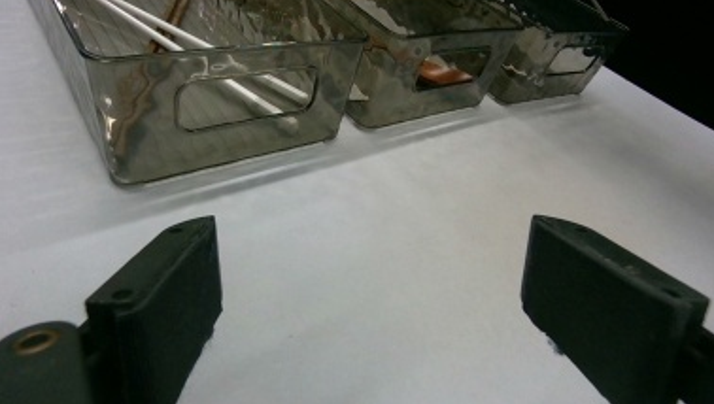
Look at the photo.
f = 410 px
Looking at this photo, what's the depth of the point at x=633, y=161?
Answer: Roughly 40.5 cm from the viewpoint.
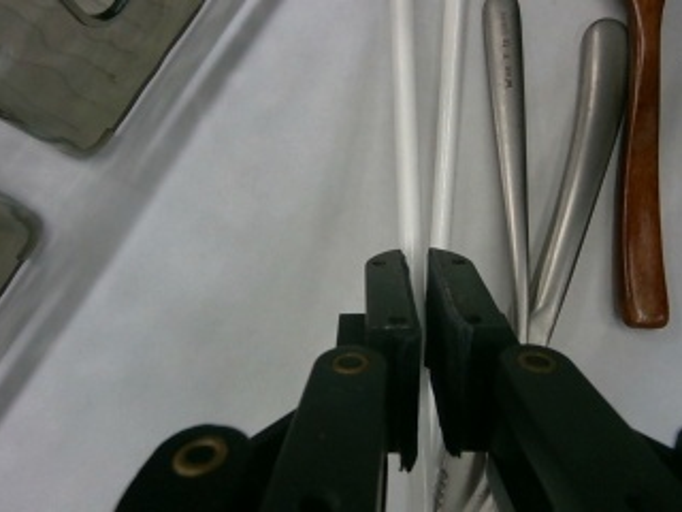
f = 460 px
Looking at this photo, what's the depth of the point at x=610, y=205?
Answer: Roughly 15.2 cm from the viewpoint.
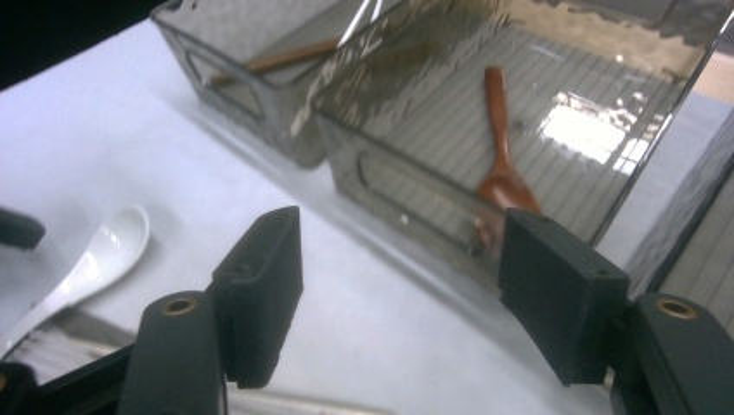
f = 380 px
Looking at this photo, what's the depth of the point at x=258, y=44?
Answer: Roughly 36.1 cm from the viewpoint.
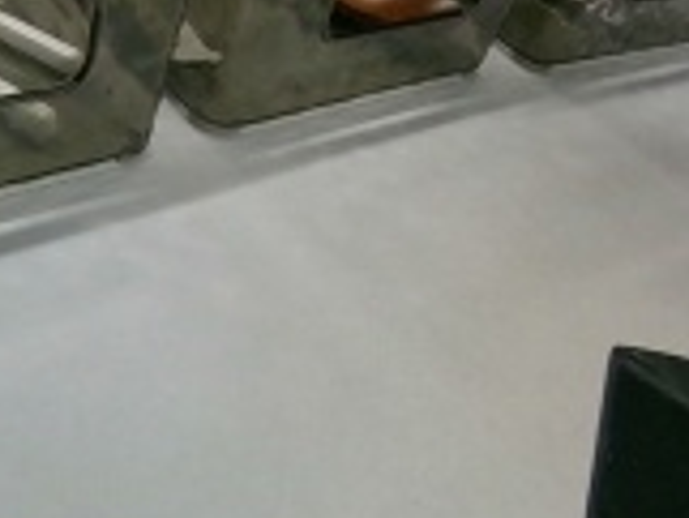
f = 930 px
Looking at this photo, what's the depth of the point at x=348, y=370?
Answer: Roughly 25.1 cm from the viewpoint.
